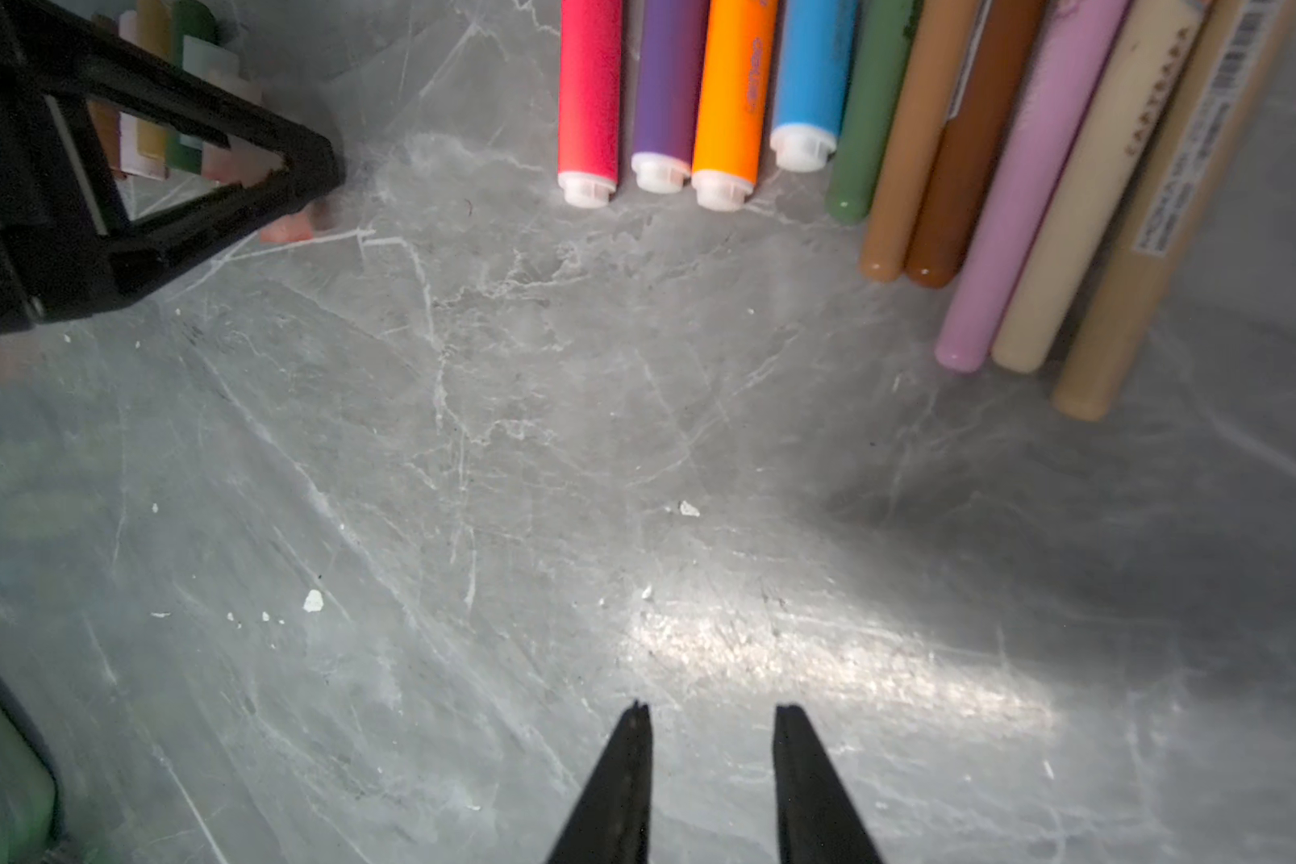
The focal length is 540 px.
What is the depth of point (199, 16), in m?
0.204
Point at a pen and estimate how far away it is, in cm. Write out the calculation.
Location: (735, 82)
Opposite edges: (702, 78), (769, 86)
Size in the image = sqrt((769 - 702)^2 + (86 - 78)^2) = 67 px
Physical size: about 1.5 cm
Distance = focal length * physical size / size in the image = 540 * 1.5 / 67 = 12.1 cm
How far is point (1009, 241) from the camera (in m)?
0.107
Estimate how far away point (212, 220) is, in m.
0.154
